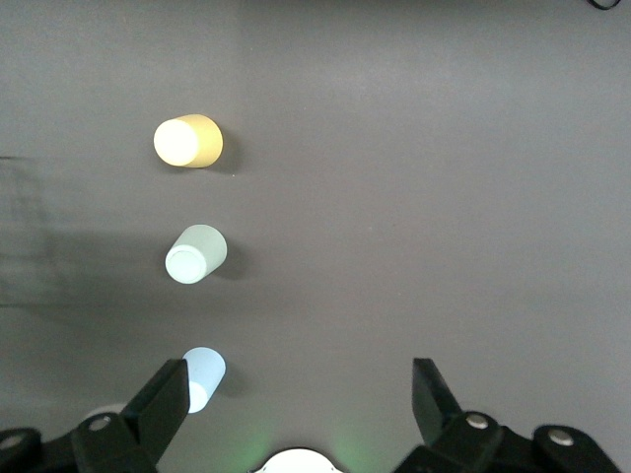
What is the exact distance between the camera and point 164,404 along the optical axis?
128mm

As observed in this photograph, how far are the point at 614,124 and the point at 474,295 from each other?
327 millimetres

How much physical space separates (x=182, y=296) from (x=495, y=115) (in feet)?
1.825

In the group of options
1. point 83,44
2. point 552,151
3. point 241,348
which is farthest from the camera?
point 241,348

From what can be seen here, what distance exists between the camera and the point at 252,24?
0.514 meters

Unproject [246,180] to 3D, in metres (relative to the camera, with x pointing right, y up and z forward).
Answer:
(-0.107, 0.086, 0.573)

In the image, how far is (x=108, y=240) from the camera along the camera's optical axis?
59.2cm

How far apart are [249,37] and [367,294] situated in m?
0.420

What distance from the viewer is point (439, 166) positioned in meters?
0.572

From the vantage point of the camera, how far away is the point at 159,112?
0.542m

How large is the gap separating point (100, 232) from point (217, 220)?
0.604 feet

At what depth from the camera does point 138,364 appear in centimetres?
65.4

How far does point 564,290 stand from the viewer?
635 millimetres

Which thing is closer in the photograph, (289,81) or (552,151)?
(289,81)

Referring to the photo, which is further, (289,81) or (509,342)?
(509,342)

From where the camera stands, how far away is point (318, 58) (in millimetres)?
528

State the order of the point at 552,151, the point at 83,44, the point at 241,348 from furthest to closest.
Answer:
the point at 241,348 > the point at 552,151 > the point at 83,44

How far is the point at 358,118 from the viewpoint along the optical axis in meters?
0.551

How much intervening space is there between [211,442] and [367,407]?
0.297m

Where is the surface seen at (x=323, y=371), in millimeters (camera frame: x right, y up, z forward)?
(10, -233, 666)

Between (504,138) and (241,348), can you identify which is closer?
(504,138)

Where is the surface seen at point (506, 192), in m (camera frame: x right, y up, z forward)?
(0.291, 0.070, 0.586)

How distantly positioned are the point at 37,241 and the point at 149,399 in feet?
1.995
